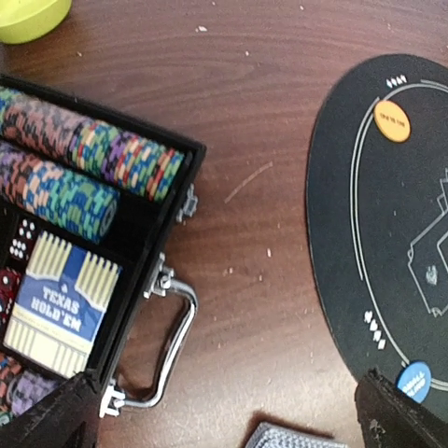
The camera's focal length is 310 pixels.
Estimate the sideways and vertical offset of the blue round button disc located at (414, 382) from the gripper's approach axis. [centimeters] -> Right by 18.6 cm, down by 15.4 cm
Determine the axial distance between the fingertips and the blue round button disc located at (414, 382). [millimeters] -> Approximately 104 mm
